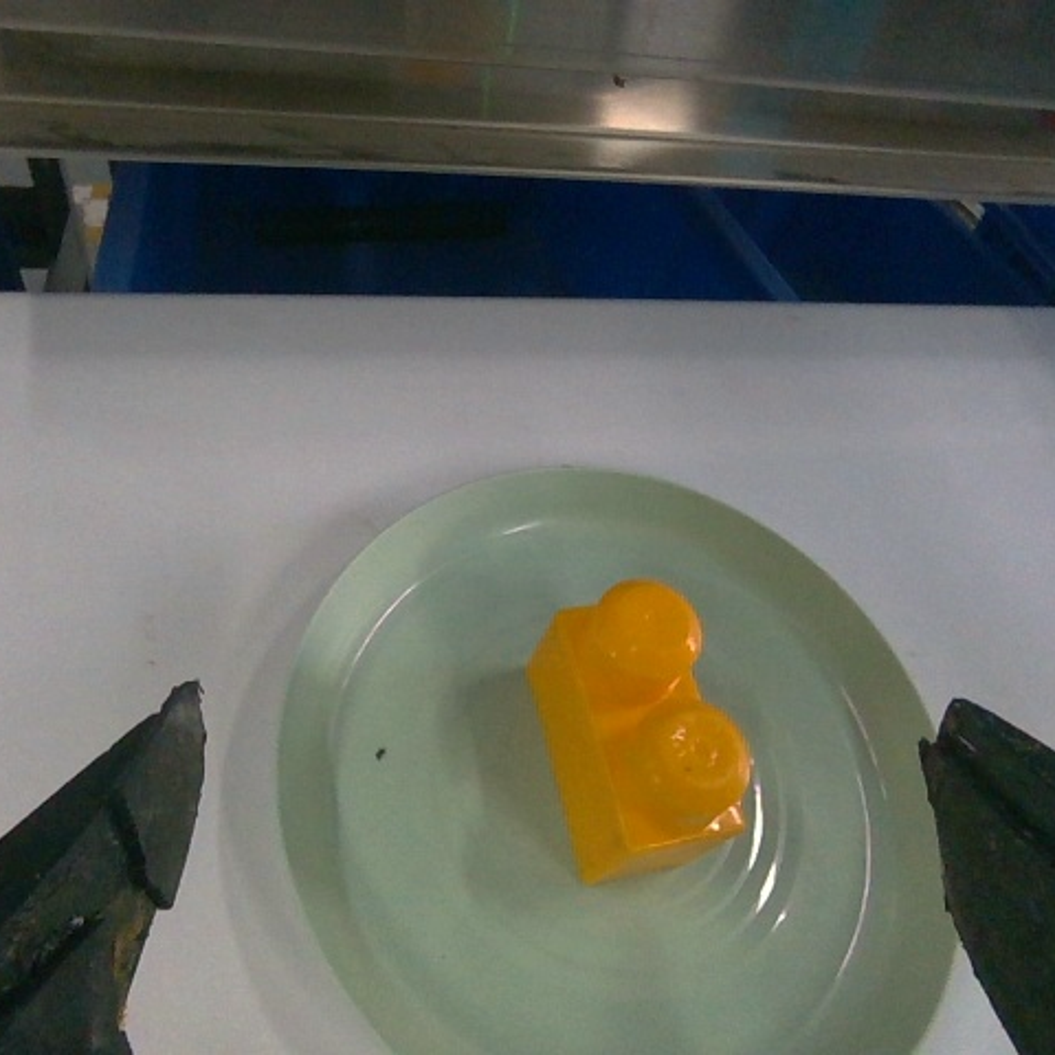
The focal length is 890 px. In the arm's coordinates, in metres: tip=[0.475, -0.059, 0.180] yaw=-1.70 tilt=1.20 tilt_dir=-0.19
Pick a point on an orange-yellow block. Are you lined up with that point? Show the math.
Orange-yellow block: at (649, 759)
Going straight down, the gripper lands at: (445, 996)
Error right in the image ~ 0.040 m
Error up in the image ~ 0.040 m
Image right, in the arm's axes = (cos(yaw), sin(yaw)) = (cos(-1.70), sin(-1.70)) = (-0.129, -0.992)
Image up, in the arm's axes = (-sin(yaw), cos(yaw)) = (0.992, -0.129)
Move = error right * image right + error up * image up = 0.040 * (-0.129, -0.992) + 0.040 * (0.992, -0.129) = (0.035, -0.045) m
New position = tip + move = (0.475, -0.059) + (0.035, -0.045) = (0.510, -0.104) m
Distance to move = sqrt(0.035**2 + (-0.045)**2) = 0.057 m
Lined up (within 0.02 m)? 0.057 >= 0.02, so no
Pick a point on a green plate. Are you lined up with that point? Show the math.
Green plate: at (801, 939)
Going straight down, the gripper lands at: (445, 996)
Error right in the image ~ 0.093 m
Error up in the image ~ 0.015 m
Image right, in the arm's axes = (cos(yaw), sin(yaw)) = (cos(-1.70), sin(-1.70)) = (-0.129, -0.992)
Image up, in the arm's axes = (-sin(yaw), cos(yaw)) = (0.992, -0.129)
Move = error right * image right + error up * image up = 0.093 * (-0.129, -0.992) + 0.015 * (0.992, -0.129) = (0.003, -0.094) m
New position = tip + move = (0.475, -0.059) + (0.003, -0.094) = (0.478, -0.153) m
Distance to move = sqrt(0.003**2 + (-0.094)**2) = 0.094 m
Lined up (within 0.02 m)? 0.094 >= 0.02, so no
